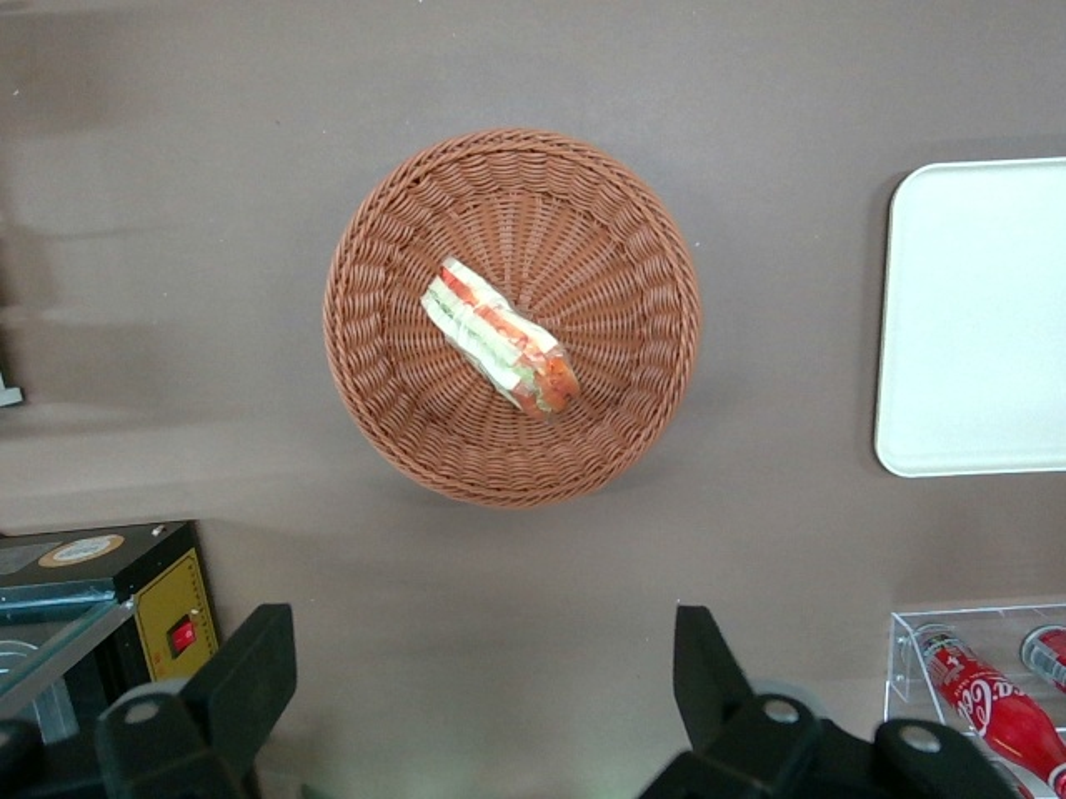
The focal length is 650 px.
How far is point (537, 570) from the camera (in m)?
0.605
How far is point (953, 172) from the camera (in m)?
0.523
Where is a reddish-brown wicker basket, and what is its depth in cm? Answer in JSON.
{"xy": [385, 383], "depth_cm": 54.3}
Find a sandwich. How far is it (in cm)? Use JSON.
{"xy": [495, 333], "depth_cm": 45.0}
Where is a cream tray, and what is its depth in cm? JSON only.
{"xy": [983, 317], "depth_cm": 54.8}
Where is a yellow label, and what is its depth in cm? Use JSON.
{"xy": [164, 611], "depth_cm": 53.0}
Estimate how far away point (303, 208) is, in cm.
53.6
